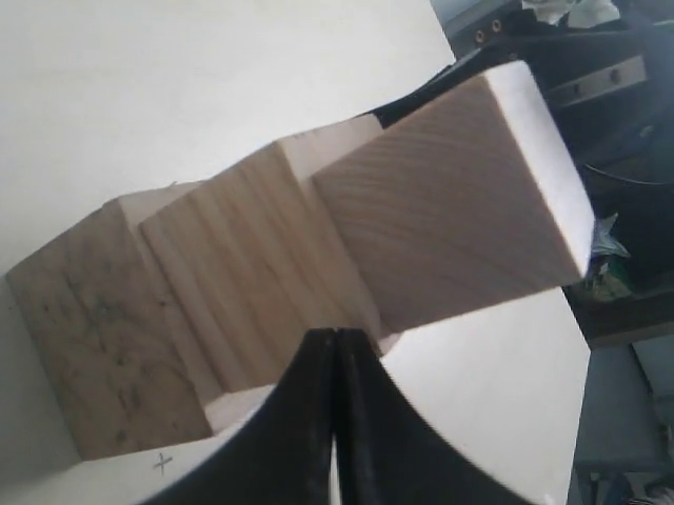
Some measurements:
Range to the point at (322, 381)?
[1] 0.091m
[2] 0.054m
[1] 0.091m
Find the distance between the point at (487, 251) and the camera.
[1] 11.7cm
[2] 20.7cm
[1] 11.7cm
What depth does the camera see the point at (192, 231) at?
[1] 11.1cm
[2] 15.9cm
[2] 15.9cm
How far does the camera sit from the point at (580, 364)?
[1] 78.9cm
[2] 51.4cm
[1] 78.9cm
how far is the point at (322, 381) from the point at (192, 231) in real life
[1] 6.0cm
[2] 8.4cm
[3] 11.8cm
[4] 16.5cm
[2] 8.4cm
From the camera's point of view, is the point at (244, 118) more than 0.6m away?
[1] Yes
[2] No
[2] No
